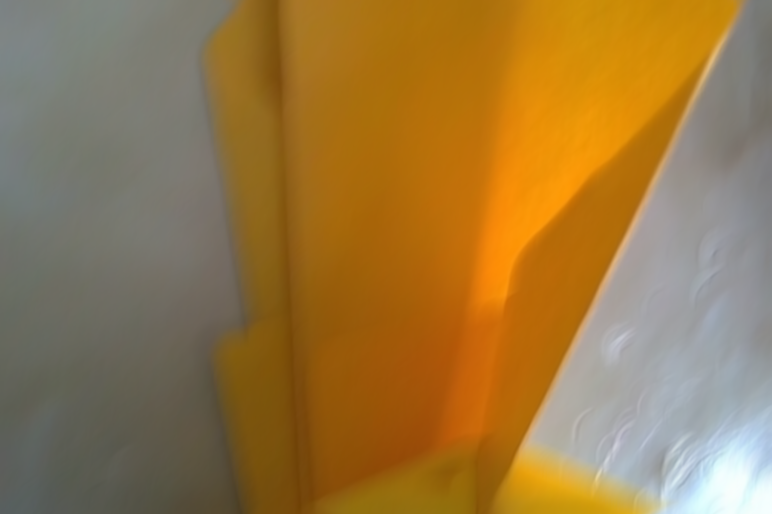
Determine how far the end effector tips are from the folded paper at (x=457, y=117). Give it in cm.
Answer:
about 5.9 cm
